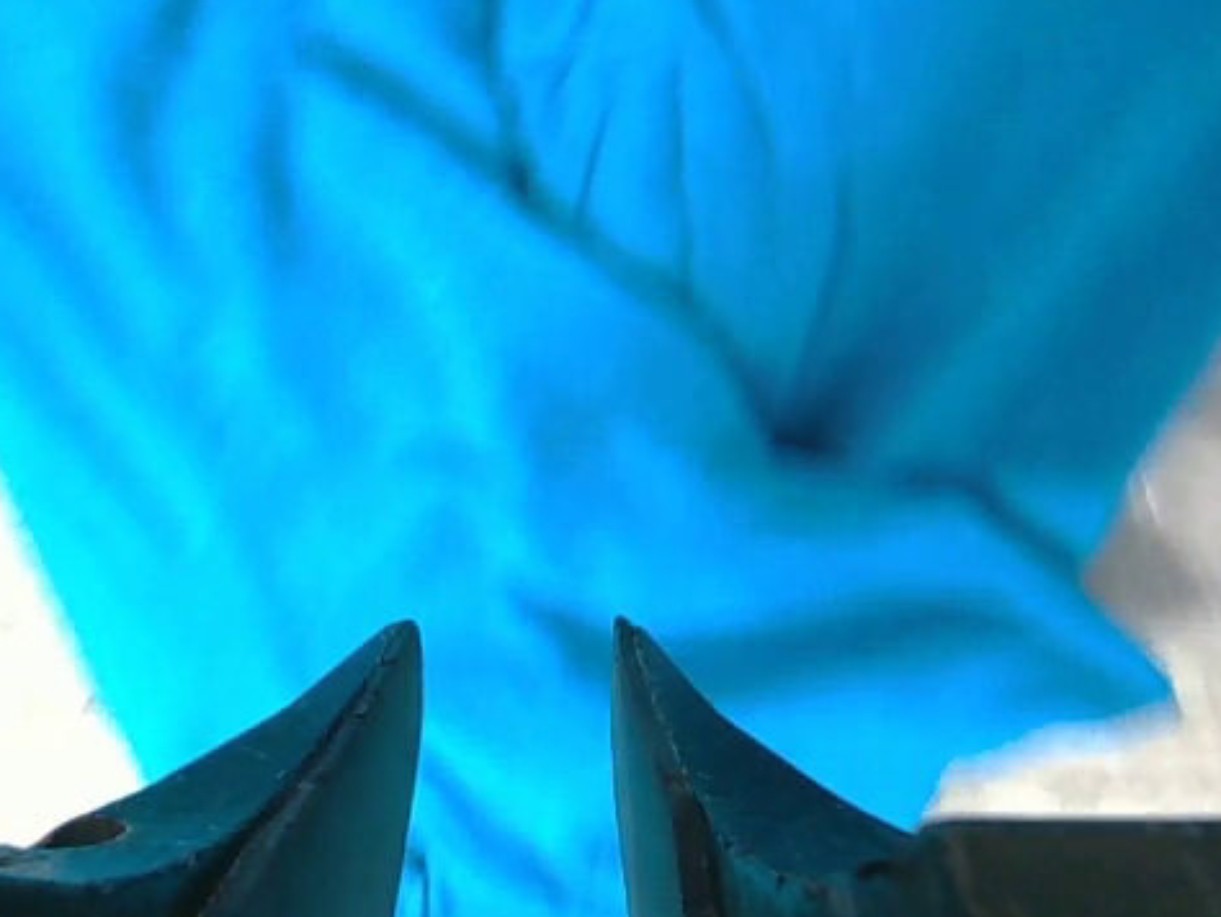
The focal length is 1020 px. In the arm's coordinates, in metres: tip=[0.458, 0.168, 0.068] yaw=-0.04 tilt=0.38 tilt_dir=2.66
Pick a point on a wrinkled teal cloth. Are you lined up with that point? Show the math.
Wrinkled teal cloth: pixel (555, 294)
Where the gripper would land: (601, 475)
Gap right in the image ≈ -0.007 m
Gap up in the image ≈ 0.035 m
Image right, in the arm's axes = (cos(yaw), sin(yaw)) = (cos(-0.04), sin(-0.04)) = (0.999, -0.040)
Image up, in the arm's axes = (-sin(yaw), cos(yaw)) = (0.040, 0.999)
Move = gap right * image right + gap up * image up = -0.007 * (0.999, -0.040) + 0.035 * (0.040, 0.999) = (-0.006, 0.035) m
Goal = tip + move = (0.458, 0.168) + (-0.006, 0.035) = (0.452, 0.203) m
Length of the move = sqrt((-0.006)^2 + 0.035^2) = 0.036 m
Lined up (within 0.02 m)? 0.036 >= 0.02, so no
